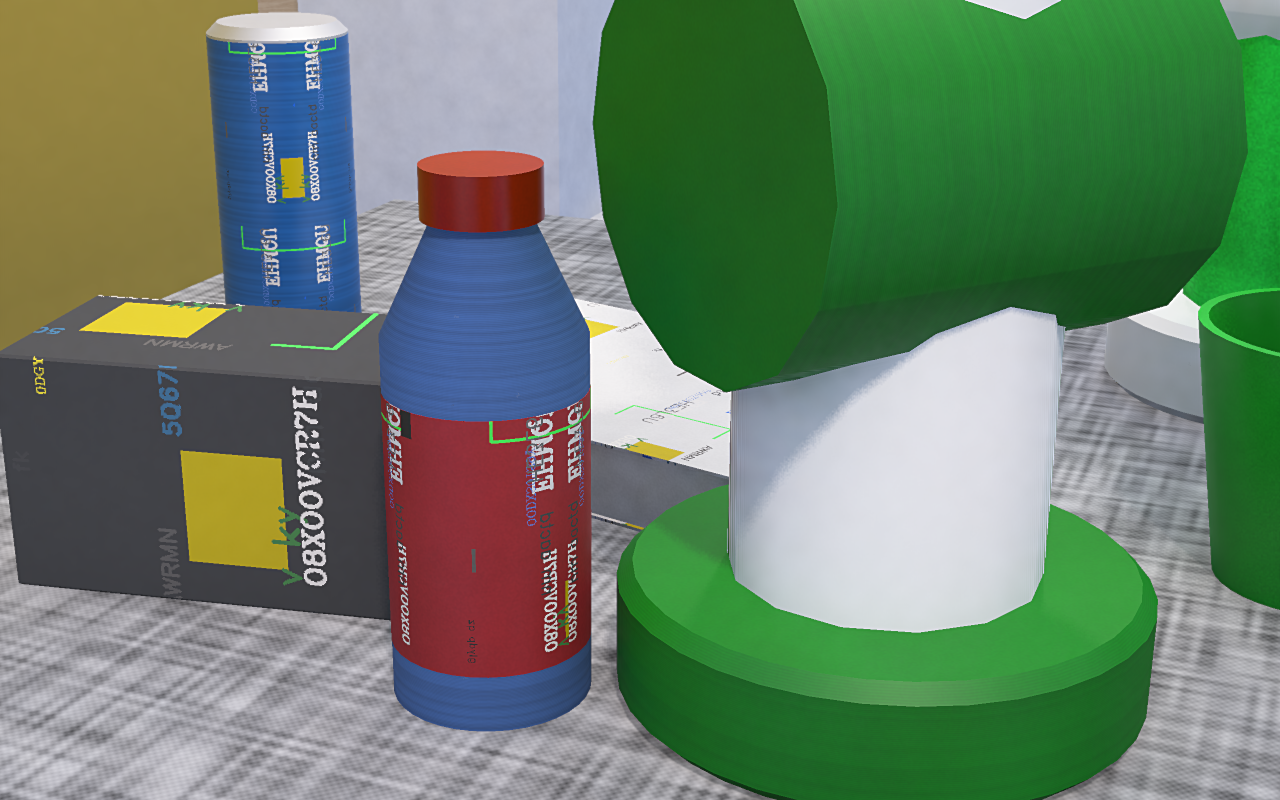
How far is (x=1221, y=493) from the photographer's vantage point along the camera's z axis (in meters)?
0.521

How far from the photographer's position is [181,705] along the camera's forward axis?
461 mm

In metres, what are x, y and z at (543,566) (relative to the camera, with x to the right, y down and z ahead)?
(-0.023, 0.040, 0.439)

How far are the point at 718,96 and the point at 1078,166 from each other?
0.078 m

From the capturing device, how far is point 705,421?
585mm

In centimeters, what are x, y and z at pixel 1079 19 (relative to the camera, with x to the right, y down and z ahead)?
(9.4, -8.2, 38.8)

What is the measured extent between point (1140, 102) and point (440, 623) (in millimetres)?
203

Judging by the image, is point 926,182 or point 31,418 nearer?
point 926,182

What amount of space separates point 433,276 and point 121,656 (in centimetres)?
14.8

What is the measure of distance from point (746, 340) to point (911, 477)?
52 mm

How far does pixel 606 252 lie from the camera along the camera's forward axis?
889 mm

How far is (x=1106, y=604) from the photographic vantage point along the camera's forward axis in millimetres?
439

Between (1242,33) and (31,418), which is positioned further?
(1242,33)

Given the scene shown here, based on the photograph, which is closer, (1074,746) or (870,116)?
(870,116)

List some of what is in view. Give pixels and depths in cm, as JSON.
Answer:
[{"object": "can", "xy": [285, 160], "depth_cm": 67.8}, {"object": "bottle", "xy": [487, 456], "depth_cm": 42.5}]

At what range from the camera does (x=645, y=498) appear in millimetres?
563

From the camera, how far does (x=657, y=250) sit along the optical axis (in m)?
0.424

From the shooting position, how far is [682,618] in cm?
43.1
